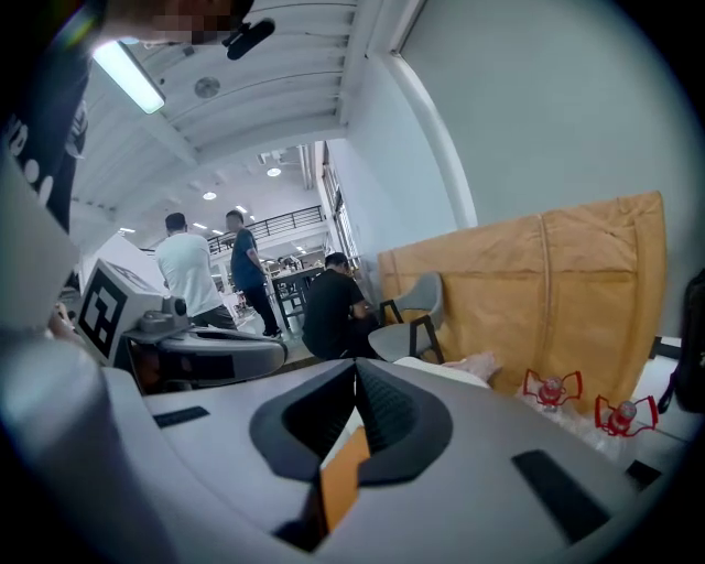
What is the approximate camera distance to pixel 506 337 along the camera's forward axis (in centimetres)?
59.4

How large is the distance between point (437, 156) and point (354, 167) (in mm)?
1541

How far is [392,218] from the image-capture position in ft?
4.850

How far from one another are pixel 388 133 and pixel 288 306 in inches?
103.50

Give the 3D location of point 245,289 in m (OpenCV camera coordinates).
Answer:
(-1.253, 0.136, 1.710)

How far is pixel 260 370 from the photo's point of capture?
120 millimetres

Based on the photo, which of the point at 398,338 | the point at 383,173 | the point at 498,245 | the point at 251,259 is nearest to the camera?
the point at 498,245

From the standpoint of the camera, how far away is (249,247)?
5.359ft

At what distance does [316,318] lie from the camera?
1168 millimetres

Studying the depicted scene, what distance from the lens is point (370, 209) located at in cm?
193.4

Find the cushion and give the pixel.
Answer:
(343, 479)

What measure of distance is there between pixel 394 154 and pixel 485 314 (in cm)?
125.6

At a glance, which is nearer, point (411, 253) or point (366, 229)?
point (411, 253)

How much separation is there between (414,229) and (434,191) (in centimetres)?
35.7

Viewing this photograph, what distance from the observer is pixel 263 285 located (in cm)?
186.1

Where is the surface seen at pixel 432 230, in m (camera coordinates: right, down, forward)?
(0.510, -0.305, 1.016)

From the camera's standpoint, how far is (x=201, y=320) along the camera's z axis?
1052 millimetres

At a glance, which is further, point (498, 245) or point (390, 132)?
point (390, 132)
